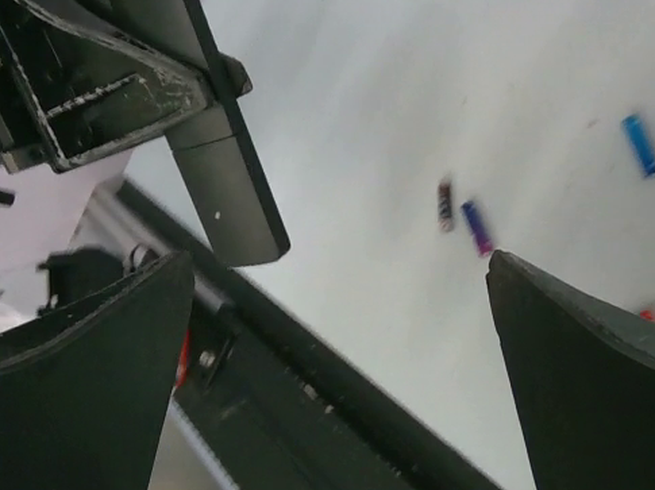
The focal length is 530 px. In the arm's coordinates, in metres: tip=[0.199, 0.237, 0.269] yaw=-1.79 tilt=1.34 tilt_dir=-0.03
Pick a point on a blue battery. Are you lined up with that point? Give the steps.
Blue battery: pixel (632, 126)
Going straight down, the gripper lands at: (593, 344)
Offset right in the picture ≈ 0.051 m
Offset up in the picture ≈ 0.133 m
Picture right, in the arm's axes = (cos(yaw), sin(yaw)) = (cos(-1.79), sin(-1.79)) = (-0.217, -0.976)
Picture up, in the arm's axes = (-sin(yaw), cos(yaw)) = (0.976, -0.217)
Move = offset right · picture right + offset up · picture up = 0.051 · (-0.217, -0.976) + 0.133 · (0.976, -0.217) = (0.119, -0.079) m
New position = tip + move = (0.199, 0.237) + (0.119, -0.079) = (0.318, 0.158) m
Length of the move = √(0.119² + (-0.079)²) = 0.143 m
Lined up (within 0.02 m)? 0.143 ≥ 0.02, so no
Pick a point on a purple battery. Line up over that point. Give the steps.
Purple battery: pixel (470, 211)
Going straight down, the gripper lands at: (593, 344)
Offset right in the picture ≈ -0.069 m
Offset up in the picture ≈ 0.103 m
Picture right, in the arm's axes = (cos(yaw), sin(yaw)) = (cos(-1.79), sin(-1.79)) = (-0.217, -0.976)
Picture up, in the arm's axes = (-sin(yaw), cos(yaw)) = (0.976, -0.217)
Move = offset right · picture right + offset up · picture up = -0.069 · (-0.217, -0.976) + 0.103 · (0.976, -0.217) = (0.116, 0.045) m
New position = tip + move = (0.199, 0.237) + (0.116, 0.045) = (0.315, 0.282) m
Length of the move = √(0.116² + 0.045²) = 0.124 m
Lined up already (within 0.02 m)? 0.124 ≥ 0.02, so no
